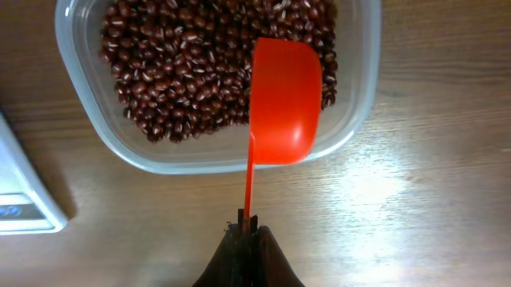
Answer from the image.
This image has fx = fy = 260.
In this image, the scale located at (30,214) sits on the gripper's left.
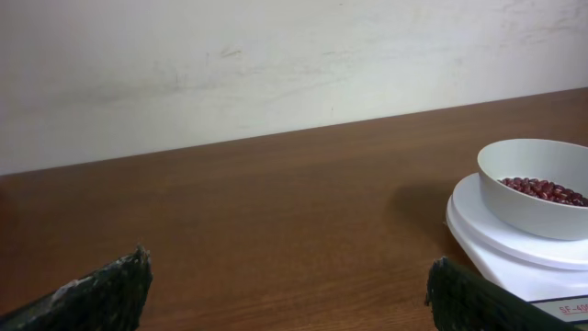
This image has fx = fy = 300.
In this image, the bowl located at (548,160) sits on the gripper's right.
